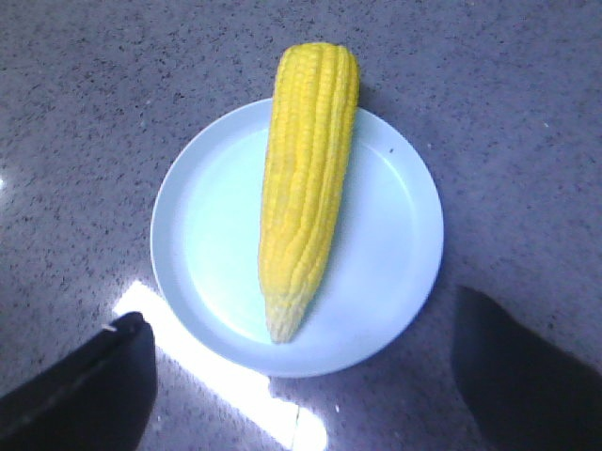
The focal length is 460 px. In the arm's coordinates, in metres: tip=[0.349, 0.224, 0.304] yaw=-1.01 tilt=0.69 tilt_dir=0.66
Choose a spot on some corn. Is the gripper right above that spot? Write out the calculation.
Corn: pixel (316, 89)
Going straight down, the gripper lands at: (334, 359)
Gap right in the image: about -0.001 m
Gap up in the image: about 0.149 m
Image right, in the arm's axes = (cos(yaw), sin(yaw)) = (cos(-1.01), sin(-1.01)) = (0.532, -0.847)
Image up, in the arm's axes = (-sin(yaw), cos(yaw)) = (0.847, 0.532)
Move = gap right * image right + gap up * image up = -0.001 * (0.532, -0.847) + 0.149 * (0.847, 0.532) = (0.126, 0.080) m
Target = tip + move = (0.349, 0.224) + (0.126, 0.080) = (0.475, 0.304) m
Length of the move = sqrt(0.126^2 + 0.080^2) = 0.149 m
Lined up (within 0.02 m)? 0.149 >= 0.02, so no
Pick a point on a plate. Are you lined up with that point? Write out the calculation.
Plate: pixel (388, 243)
Going straight down, the gripper lands at: (334, 359)
Gap right in the image: about 0.038 m
Gap up in the image: about 0.070 m
Image right, in the arm's axes = (cos(yaw), sin(yaw)) = (cos(-1.01), sin(-1.01)) = (0.532, -0.847)
Image up, in the arm's axes = (-sin(yaw), cos(yaw)) = (0.847, 0.532)
Move = gap right * image right + gap up * image up = 0.038 * (0.532, -0.847) + 0.070 * (0.847, 0.532) = (0.080, 0.005) m
Target = tip + move = (0.349, 0.224) + (0.080, 0.005) = (0.429, 0.229) m
Length of the move = sqrt(0.080^2 + 0.005^2) = 0.080 m
Lined up (within 0.02 m)? 0.080 >= 0.02, so no
